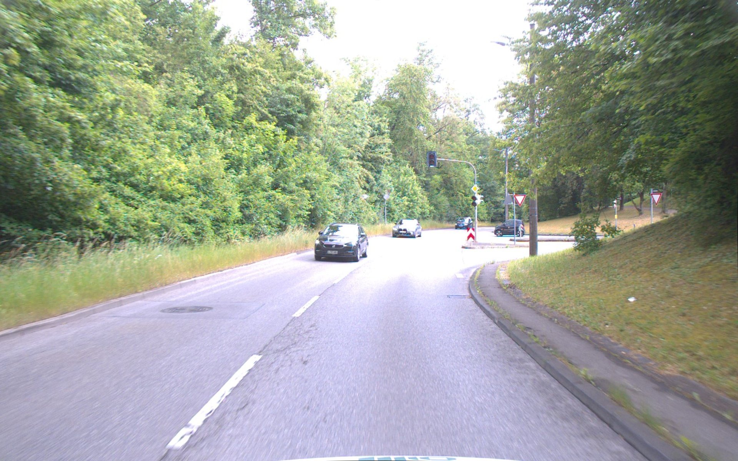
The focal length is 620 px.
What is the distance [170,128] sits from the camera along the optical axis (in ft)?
73.9

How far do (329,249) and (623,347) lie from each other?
1819cm

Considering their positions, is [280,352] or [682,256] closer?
[280,352]

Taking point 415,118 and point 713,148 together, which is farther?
point 415,118

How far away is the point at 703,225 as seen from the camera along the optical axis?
10675mm

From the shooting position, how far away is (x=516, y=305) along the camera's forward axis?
1127cm

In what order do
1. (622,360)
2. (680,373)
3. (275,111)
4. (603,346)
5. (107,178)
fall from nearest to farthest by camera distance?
(680,373)
(622,360)
(603,346)
(107,178)
(275,111)

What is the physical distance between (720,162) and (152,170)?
46.2ft

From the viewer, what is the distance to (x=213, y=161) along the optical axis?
62.4 ft

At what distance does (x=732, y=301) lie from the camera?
7.74m

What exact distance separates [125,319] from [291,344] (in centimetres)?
332

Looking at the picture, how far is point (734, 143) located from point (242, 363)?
840 cm

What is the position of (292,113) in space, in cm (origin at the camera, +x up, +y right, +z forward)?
(527, -406, 3040)

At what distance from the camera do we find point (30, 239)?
14.3 metres

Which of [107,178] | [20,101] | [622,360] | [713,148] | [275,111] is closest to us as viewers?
[622,360]

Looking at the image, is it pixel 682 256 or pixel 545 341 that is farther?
pixel 682 256

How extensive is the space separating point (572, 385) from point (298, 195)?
2436 cm

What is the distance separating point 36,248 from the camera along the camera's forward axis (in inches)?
498

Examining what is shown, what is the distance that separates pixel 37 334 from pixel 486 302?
25.2 feet

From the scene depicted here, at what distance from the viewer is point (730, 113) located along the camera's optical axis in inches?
390

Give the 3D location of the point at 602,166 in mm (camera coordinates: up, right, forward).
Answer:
(1469, 5871, 16012)

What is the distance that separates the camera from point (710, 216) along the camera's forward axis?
1204 centimetres

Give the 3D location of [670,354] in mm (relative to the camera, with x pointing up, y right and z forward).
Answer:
(-1287, 3120, 6547)
